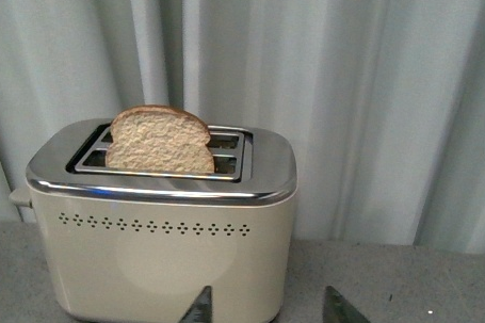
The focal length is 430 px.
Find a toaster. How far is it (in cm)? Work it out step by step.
Pixel: (166, 245)
Opposite edges: (36, 220), (290, 235)
Apparent size = √((290 - 36)² + (235 - 220)²) = 254 px
True size ≈ 23.6 cm
Distance from the camera = focal length × true size / apparent size = 430 × 23.6 / 254 = 40.0 cm
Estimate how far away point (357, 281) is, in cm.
53.4
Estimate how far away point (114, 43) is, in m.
0.516
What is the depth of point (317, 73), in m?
0.492
